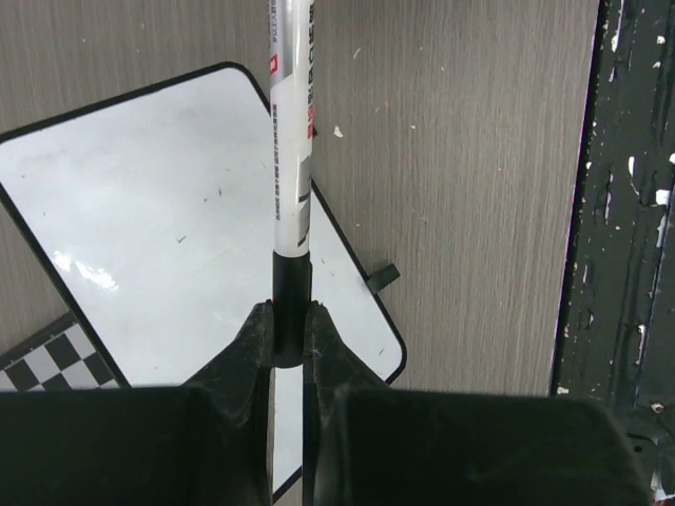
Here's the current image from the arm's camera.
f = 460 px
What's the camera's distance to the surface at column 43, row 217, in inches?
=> 10.3 in from the camera.
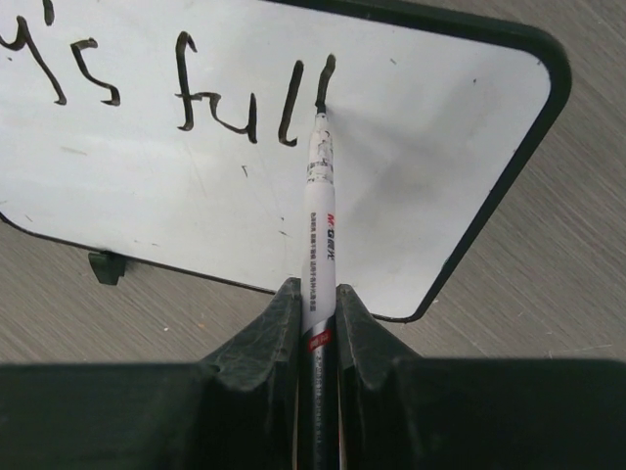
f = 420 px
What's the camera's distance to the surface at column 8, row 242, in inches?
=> 13.7 in from the camera.
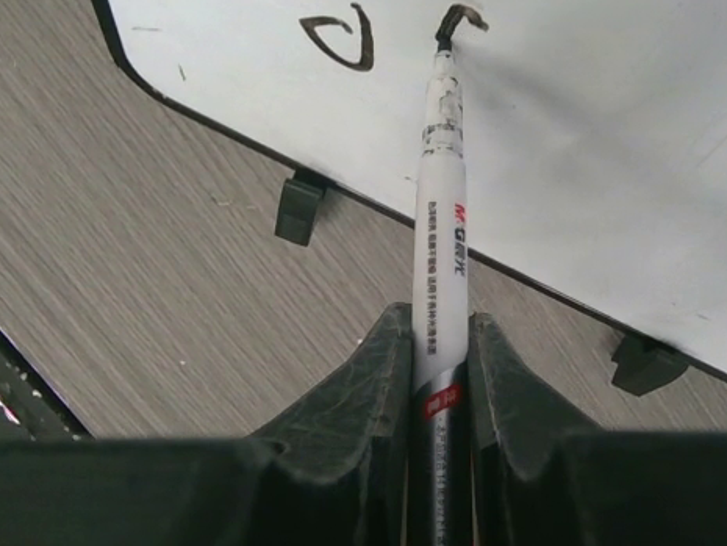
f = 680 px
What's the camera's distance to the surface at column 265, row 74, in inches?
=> 7.9 in from the camera.
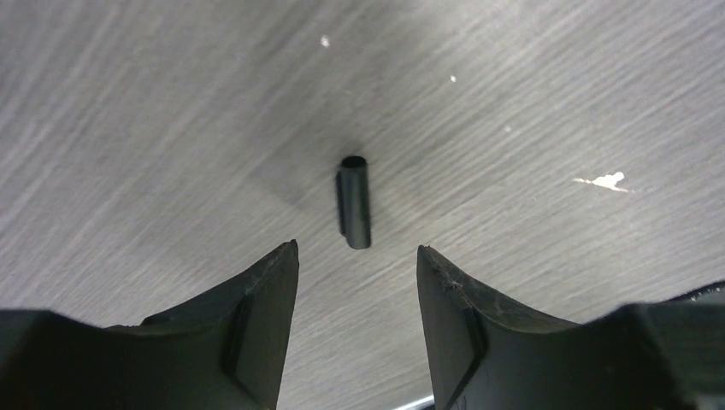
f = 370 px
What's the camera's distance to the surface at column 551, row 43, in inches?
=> 4.8 in from the camera.
